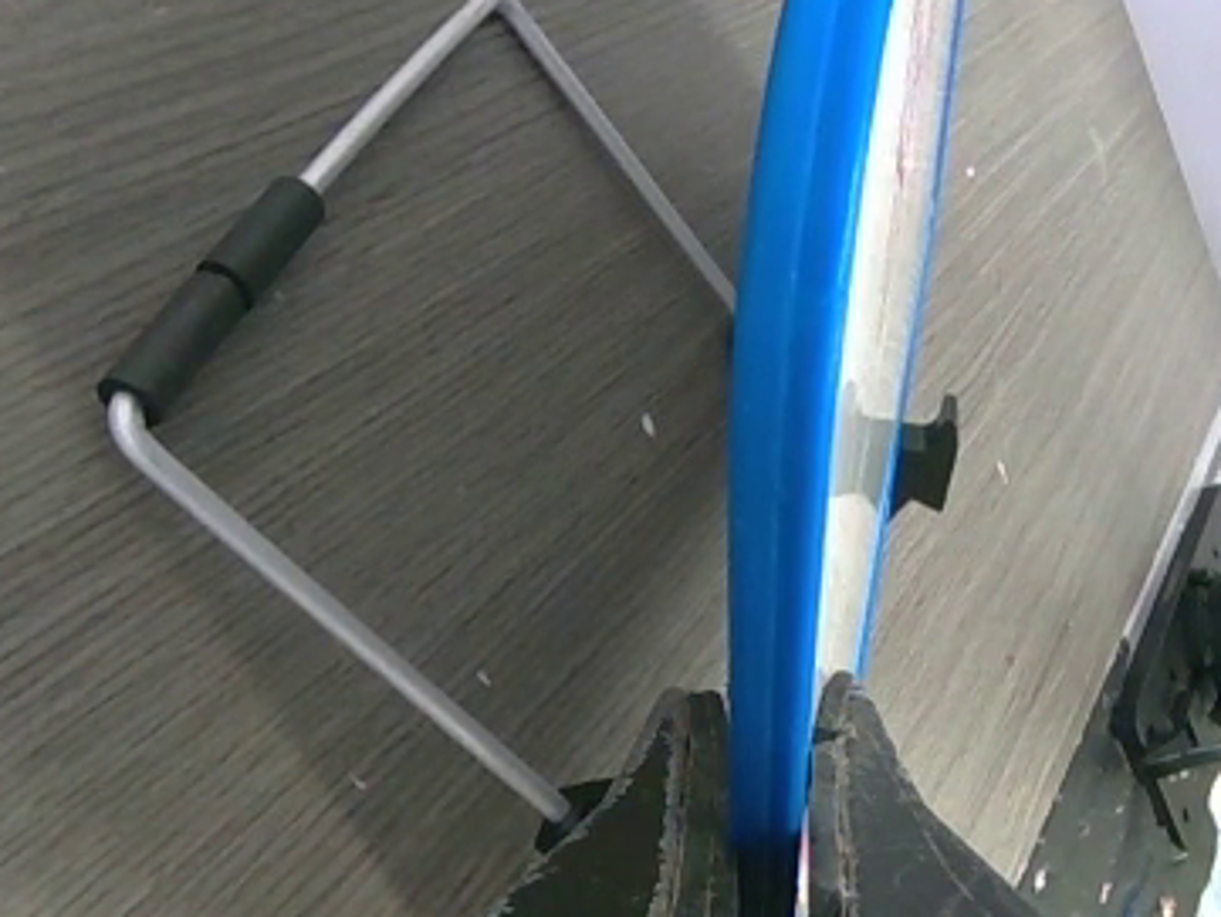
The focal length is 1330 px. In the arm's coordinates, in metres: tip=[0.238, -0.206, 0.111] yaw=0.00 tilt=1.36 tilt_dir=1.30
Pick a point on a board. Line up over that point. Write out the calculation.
Board: pixel (867, 45)
Spot straight below the gripper: (263, 814)
Error right in the picture ≈ -0.051 m, after correcting for the viewing angle (in raw pixels, the point is right of the landing spot)
Error up in the picture ≈ 0.031 m
Picture right, in the arm's axes = (cos(yaw), sin(yaw)) = (cos(0.00), sin(0.00)) = (1.000, 0.000)
Picture up, in the arm's axes = (-sin(yaw), cos(yaw)) = (0.000, 1.000)
Move = error right × picture right + error up × picture up = -0.051 × (1.000, 0.000) + 0.031 × (0.000, 1.000) = (-0.051, 0.031) m
Goal = tip + move = (0.238, -0.206) + (-0.051, 0.031) = (0.187, -0.175) m
Length of the move = √((-0.051)² + 0.031²) = 0.060 m
Lined up to begin with (within 0.02 m)? 0.060 ≥ 0.02, so no
